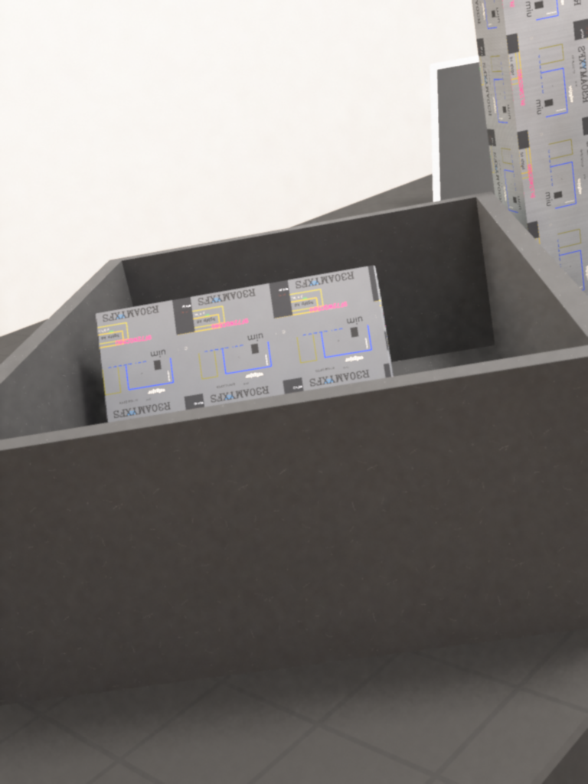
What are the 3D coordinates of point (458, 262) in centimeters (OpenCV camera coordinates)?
(12.5, -9.8, 76.1)

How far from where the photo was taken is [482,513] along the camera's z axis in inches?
15.94

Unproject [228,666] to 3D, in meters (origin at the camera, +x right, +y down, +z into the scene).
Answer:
(-0.029, 0.120, 0.436)

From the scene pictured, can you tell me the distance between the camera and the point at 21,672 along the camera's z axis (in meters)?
0.442

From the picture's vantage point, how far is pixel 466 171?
1285 millimetres

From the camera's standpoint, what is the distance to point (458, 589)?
1.369ft

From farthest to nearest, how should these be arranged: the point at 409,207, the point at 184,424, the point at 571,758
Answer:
the point at 409,207 → the point at 184,424 → the point at 571,758

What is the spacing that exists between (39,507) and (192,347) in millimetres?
214

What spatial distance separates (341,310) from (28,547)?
0.255 meters

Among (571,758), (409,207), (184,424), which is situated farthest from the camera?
(409,207)

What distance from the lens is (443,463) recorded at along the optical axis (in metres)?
0.398

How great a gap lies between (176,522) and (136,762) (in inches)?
3.74

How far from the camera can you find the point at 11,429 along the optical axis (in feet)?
1.660

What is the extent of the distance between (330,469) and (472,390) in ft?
0.212

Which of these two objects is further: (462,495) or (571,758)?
(462,495)

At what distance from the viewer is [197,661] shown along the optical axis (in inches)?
17.15

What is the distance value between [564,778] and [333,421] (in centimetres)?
15.5

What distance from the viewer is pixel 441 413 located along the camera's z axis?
0.391 metres

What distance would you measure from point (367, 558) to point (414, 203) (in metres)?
1.121

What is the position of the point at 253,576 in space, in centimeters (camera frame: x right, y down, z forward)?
(-1.7, 7.8, 42.0)

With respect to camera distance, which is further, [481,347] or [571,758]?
[481,347]

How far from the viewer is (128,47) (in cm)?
314.9
